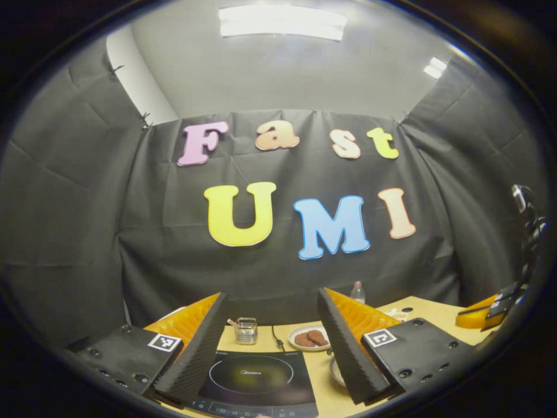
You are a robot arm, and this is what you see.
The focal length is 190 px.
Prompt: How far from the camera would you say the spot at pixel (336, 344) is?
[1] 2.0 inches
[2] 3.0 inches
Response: 2

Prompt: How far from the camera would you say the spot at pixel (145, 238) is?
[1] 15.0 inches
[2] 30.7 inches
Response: 2

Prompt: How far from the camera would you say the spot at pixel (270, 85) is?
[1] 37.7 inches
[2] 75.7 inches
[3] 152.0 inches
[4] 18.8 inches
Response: 2

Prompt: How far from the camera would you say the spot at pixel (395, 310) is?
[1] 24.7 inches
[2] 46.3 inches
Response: 1

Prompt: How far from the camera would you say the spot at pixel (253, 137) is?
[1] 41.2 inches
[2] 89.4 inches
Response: 1

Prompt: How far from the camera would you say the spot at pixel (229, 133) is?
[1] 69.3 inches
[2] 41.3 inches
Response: 2

